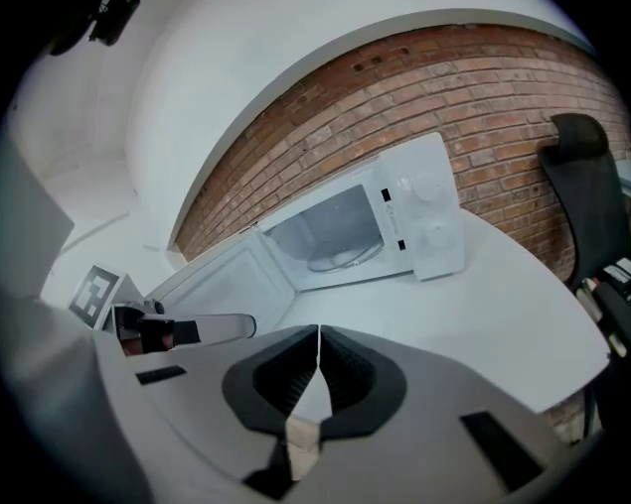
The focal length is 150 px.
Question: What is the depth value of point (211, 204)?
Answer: 93.6 centimeters

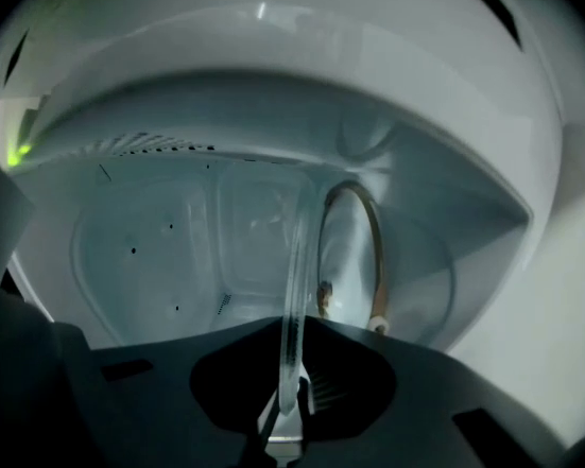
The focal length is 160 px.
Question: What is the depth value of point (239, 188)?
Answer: 24.0 centimeters

